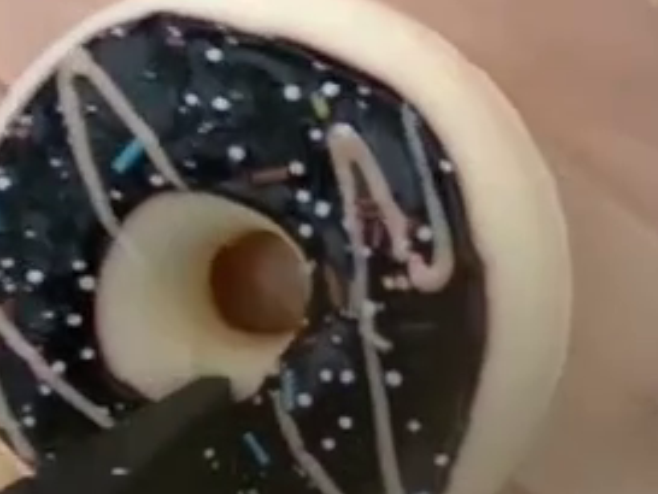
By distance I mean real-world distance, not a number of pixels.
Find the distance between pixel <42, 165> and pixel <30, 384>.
Best guess: 1.1 in.
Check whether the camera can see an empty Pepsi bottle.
No
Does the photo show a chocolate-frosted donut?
Yes
